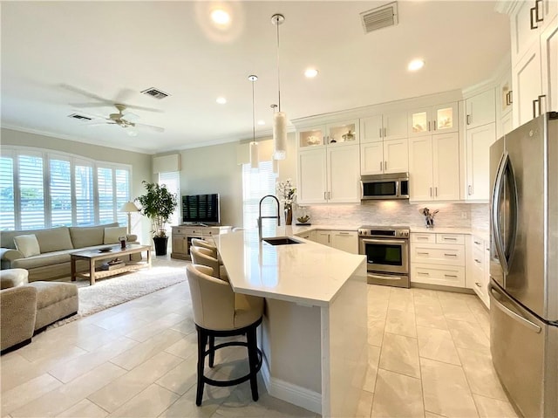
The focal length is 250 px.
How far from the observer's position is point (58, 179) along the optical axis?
5504mm

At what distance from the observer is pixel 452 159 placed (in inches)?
149

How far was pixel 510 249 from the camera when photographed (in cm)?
161

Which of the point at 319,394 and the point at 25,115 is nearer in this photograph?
the point at 319,394

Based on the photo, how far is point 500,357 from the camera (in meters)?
1.79

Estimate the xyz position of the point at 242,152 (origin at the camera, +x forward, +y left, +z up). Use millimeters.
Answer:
(5875, 856, 1341)

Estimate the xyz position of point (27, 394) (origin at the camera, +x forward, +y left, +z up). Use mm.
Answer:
(1799, 1822, -1345)

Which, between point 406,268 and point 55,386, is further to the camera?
point 406,268

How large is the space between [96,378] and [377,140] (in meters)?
4.62

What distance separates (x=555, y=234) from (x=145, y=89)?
4.32 m

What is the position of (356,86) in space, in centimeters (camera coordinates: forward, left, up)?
(347, -108, 171)

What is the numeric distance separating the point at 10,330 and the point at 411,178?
17.1 ft

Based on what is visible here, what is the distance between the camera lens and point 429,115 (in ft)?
12.9

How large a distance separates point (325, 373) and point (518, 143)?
180 cm

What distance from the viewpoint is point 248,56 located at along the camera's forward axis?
8.75 feet

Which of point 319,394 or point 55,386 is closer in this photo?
point 319,394

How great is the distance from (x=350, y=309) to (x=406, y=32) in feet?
8.31

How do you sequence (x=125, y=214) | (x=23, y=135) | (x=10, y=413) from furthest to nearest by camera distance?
(x=125, y=214) → (x=23, y=135) → (x=10, y=413)

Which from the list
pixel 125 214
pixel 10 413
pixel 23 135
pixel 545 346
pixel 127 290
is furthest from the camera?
pixel 125 214

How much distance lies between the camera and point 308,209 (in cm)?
525

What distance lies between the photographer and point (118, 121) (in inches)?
157

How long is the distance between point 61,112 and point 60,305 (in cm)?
332

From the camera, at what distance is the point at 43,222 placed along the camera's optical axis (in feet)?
17.2
